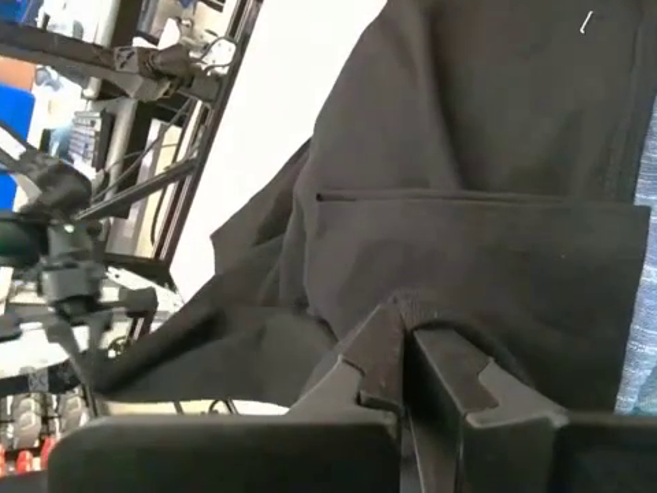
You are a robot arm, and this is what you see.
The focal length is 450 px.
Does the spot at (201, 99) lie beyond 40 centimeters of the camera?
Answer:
Yes
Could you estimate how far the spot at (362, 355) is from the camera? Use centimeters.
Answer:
8 centimeters
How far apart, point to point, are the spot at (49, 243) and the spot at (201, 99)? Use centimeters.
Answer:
37 centimeters
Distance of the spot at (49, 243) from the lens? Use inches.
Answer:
23 inches
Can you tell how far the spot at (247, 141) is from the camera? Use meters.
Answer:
0.73 meters
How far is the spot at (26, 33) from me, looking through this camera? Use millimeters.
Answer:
624 millimeters
